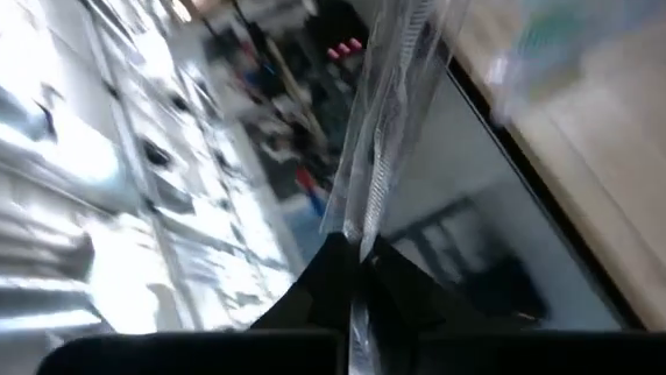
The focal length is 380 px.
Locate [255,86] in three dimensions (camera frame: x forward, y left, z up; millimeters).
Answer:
(3855, 797, 1036)

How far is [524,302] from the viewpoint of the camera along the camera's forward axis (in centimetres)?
279.8

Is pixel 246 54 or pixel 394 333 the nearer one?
pixel 394 333

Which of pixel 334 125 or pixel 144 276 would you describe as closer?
pixel 144 276

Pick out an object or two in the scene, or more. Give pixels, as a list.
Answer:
- wrapped toothbrush (389,126)

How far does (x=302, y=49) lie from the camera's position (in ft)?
12.25

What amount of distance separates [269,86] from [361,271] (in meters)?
3.93

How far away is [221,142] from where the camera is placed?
3879 millimetres

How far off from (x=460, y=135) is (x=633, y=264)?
2604 mm

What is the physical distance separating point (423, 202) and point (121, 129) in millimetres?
2521

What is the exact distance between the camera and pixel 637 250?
1.392 feet

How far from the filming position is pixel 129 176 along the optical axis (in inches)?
103.59

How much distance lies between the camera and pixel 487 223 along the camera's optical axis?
3067 mm

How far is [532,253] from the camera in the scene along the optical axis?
2.73 meters

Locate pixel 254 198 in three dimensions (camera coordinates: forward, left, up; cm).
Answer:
(384.9, 80.5, -11.2)

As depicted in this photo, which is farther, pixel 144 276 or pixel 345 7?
pixel 345 7

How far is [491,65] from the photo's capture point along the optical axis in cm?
52.8

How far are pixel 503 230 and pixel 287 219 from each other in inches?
77.74
